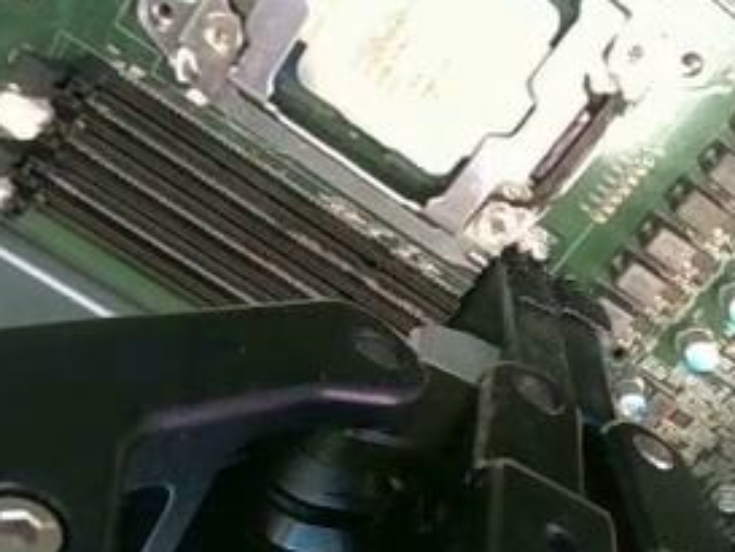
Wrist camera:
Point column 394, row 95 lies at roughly 222 mm from the camera.
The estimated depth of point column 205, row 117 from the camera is 237 mm.
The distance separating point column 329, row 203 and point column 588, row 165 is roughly 57 mm.
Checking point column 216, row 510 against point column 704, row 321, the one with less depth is point column 216, row 510.
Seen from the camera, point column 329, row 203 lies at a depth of 241 mm.
